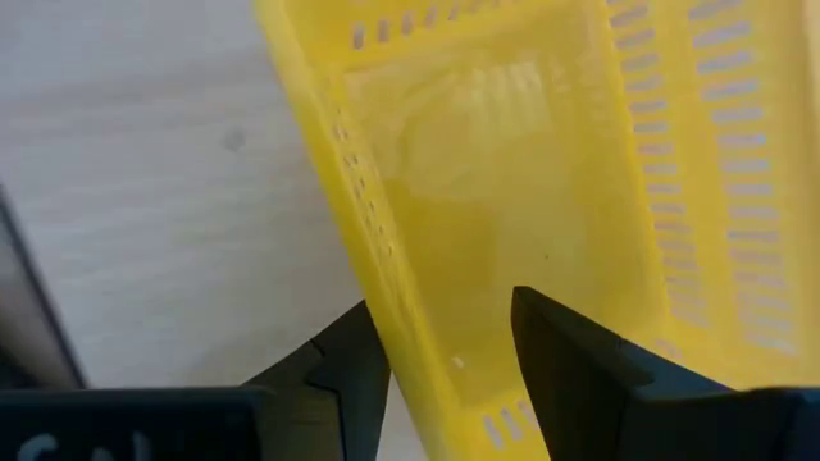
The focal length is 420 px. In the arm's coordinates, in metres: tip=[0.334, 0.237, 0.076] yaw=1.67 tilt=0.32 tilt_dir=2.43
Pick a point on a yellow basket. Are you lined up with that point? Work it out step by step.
Yellow basket: pixel (561, 141)
Where the gripper would land: (424, 281)
Error right in the image ≈ 0.048 m
Error up in the image ≈ 0.046 m
Image right, in the arm's axes = (cos(yaw), sin(yaw)) = (cos(1.67), sin(1.67)) = (-0.099, 0.995)
Image up, in the arm's axes = (-sin(yaw), cos(yaw)) = (-0.995, -0.099)
Move = error right × image right + error up × image up = 0.048 × (-0.099, 0.995) + 0.046 × (-0.995, -0.099) = (-0.051, 0.043) m
New position = tip + move = (0.334, 0.237) + (-0.051, 0.043) = (0.283, 0.280) m
Distance to move = √((-0.051)² + 0.043²) = 0.067 m
Lined up (within 0.02 m)? 0.067 ≥ 0.02, so no
